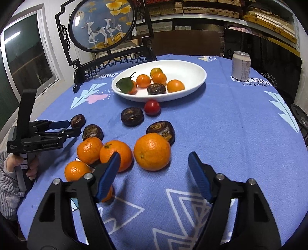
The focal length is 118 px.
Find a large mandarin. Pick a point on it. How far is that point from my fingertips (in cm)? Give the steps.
Where the fingertips would meet: at (154, 154), depth ≈ 12.9 cm
Large mandarin: at (152, 152), depth ≈ 12.7 cm
Ahead = object depth − fingertip depth = 12.7 − 12.9 = -0.2 cm
Right of the fingertips ≈ -0.3 cm
Down from the fingertips ≈ -0.3 cm
Total distance = √(ahead² + right² + down²) = √((-0.2)² + (-0.3)² + (-0.3)²) = 0.5 cm
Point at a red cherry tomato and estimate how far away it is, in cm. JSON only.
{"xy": [152, 107], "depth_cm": 21.0}
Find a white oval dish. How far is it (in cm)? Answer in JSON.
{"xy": [192, 67], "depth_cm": 32.2}
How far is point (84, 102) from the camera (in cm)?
32.5
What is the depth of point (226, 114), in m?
0.192
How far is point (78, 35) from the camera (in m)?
0.328
